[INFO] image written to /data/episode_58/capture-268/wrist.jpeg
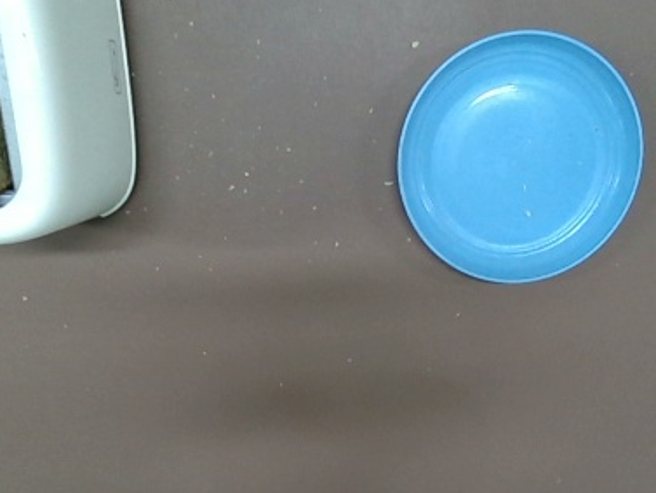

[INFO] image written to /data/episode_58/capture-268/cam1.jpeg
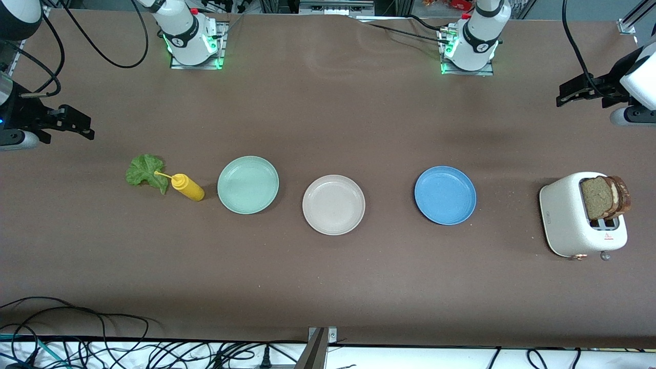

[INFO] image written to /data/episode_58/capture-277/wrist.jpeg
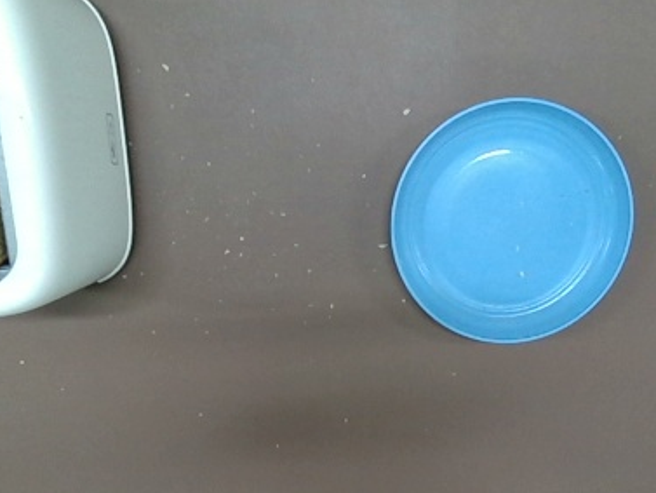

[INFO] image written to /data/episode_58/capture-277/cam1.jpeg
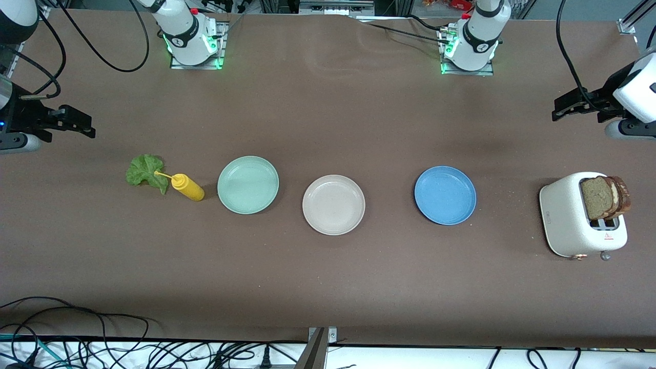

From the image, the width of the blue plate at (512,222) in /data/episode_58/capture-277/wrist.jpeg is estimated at 200 millimeters.
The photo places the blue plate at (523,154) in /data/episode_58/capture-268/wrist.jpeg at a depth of 558 millimeters.
